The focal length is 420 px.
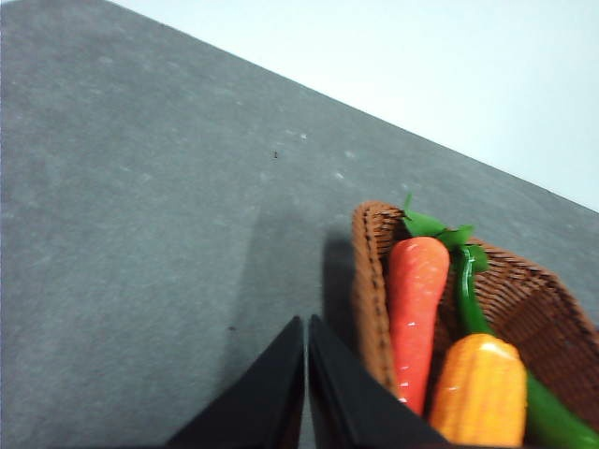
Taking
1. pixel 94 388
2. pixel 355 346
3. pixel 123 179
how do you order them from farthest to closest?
1. pixel 123 179
2. pixel 355 346
3. pixel 94 388

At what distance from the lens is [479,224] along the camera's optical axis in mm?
564

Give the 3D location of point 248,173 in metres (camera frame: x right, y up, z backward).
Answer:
(-0.063, 0.050, -0.425)

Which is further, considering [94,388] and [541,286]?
[541,286]

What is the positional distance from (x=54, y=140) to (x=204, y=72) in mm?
289

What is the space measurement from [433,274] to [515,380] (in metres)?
0.08

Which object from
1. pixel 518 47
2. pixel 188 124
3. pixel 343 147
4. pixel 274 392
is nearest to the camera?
pixel 274 392

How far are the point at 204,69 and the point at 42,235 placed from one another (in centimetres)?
39.6

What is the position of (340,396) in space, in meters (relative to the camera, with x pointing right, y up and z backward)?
(0.005, -0.033, -0.082)

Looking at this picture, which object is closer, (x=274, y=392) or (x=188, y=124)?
(x=274, y=392)

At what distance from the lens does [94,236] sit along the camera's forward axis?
0.28 m

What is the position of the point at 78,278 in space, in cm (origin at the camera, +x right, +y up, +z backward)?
(-13.7, -3.2, -25.2)

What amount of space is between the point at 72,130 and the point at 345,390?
364mm

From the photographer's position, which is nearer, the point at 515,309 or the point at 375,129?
the point at 515,309

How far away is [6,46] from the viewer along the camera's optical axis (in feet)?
1.40

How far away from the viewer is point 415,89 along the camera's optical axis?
2.391 feet

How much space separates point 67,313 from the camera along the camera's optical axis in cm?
23.2

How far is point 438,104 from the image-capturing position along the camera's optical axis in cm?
74.3

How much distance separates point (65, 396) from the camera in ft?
0.66

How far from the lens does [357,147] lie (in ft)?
1.98

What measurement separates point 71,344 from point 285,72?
598 mm

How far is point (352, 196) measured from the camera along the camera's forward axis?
0.48 metres

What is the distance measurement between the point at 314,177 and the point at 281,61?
32.3cm
